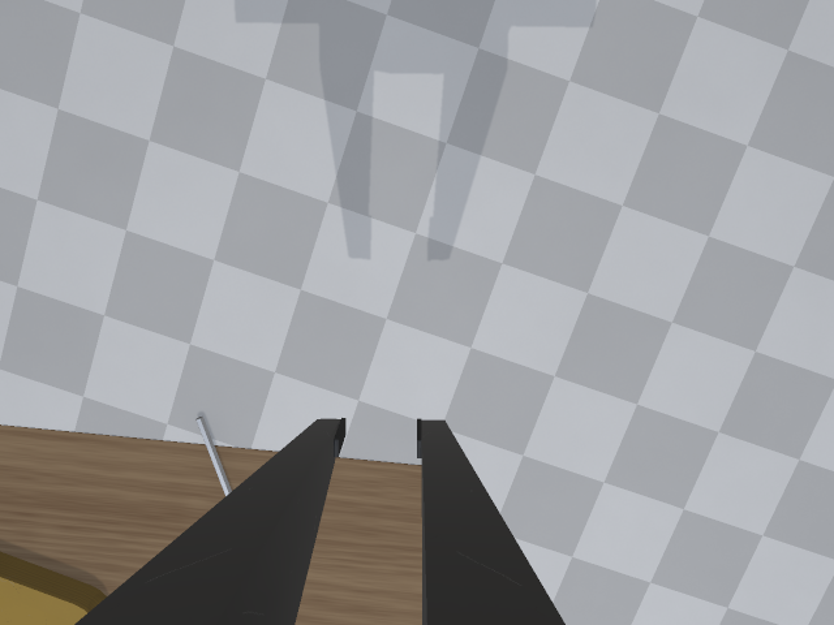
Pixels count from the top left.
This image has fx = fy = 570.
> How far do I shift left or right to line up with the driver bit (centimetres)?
7.2 cm left
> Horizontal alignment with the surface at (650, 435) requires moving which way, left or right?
Right
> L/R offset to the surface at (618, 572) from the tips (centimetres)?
9.4 cm right
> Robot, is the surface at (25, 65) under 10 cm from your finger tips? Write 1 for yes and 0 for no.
0
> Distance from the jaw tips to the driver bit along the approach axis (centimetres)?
6.1 cm
